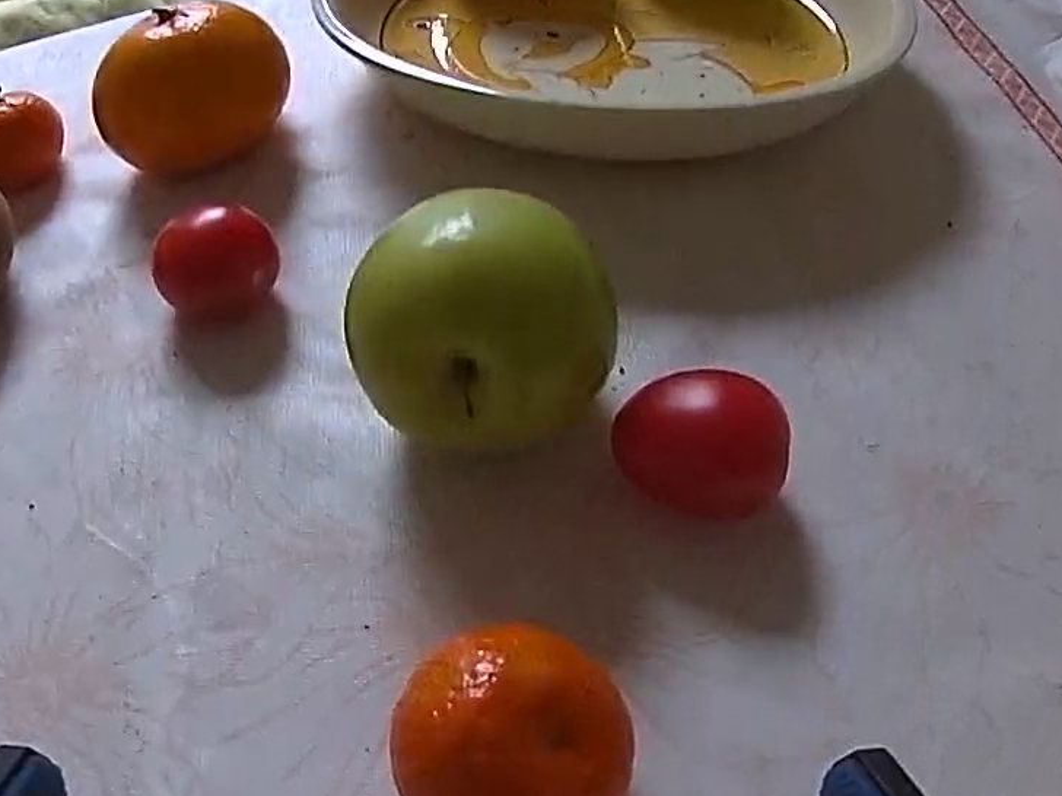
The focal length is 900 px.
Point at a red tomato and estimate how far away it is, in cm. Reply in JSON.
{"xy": [700, 441], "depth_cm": 16.1}
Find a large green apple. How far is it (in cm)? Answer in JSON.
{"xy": [479, 338], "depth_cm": 15.9}
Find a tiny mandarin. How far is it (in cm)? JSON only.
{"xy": [13, 136], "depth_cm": 25.5}
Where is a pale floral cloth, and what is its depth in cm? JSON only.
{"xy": [946, 413], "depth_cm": 18.5}
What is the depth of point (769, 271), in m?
0.21
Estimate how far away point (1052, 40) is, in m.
0.26
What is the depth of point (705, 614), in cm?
16.6
